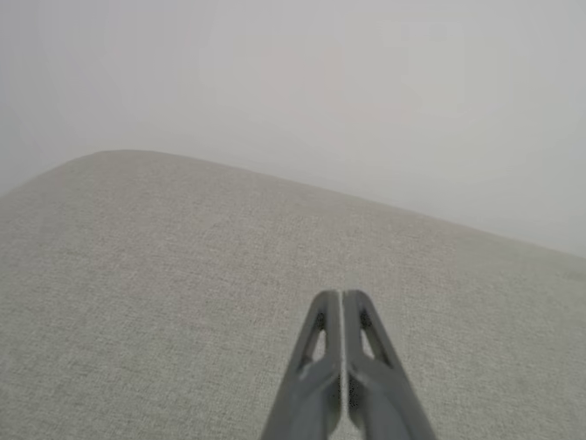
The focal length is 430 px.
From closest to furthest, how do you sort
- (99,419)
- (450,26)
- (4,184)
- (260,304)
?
1. (99,419)
2. (260,304)
3. (450,26)
4. (4,184)

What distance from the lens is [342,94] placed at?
607 millimetres

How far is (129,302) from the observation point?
0.29 m

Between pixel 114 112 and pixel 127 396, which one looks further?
pixel 114 112

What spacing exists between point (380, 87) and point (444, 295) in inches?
14.11

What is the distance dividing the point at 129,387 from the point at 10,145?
0.63m

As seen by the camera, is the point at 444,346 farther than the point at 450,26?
No

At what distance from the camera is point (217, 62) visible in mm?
613

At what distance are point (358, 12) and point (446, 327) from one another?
427 mm

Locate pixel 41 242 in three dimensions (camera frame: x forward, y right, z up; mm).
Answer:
(335, -183, -17)

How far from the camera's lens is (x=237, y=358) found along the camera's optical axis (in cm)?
25.7

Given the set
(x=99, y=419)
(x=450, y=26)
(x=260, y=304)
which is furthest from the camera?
(x=450, y=26)

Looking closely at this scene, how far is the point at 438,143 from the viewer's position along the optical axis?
2.027 ft

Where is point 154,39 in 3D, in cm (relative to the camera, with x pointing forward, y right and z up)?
(61.2, -18.5, 24.2)

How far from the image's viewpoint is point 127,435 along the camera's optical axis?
0.706ft

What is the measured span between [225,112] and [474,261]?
1.364 ft

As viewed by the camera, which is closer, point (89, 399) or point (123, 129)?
point (89, 399)

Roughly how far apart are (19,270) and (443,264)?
32.3 centimetres

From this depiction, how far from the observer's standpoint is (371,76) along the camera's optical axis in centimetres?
58.9

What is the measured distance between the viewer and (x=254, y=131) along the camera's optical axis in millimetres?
650

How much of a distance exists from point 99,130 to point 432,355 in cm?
60.4

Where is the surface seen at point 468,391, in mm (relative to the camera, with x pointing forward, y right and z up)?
(251, 108, -106)

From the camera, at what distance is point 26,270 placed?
305mm
